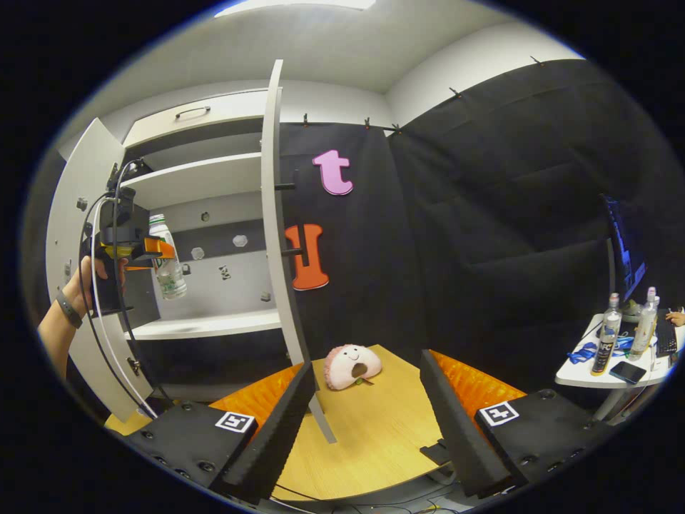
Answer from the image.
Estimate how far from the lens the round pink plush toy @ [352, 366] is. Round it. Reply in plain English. Around 76 centimetres.
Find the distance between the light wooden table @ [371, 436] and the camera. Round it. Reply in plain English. That's 47 centimetres.
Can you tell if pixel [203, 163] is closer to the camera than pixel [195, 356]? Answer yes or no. Yes
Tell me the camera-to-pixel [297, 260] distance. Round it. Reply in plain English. 94 centimetres or so.
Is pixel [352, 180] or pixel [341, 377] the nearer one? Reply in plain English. It looks like pixel [341, 377] is nearer.
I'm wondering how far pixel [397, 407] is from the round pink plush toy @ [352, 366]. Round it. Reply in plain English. Close to 24 centimetres.
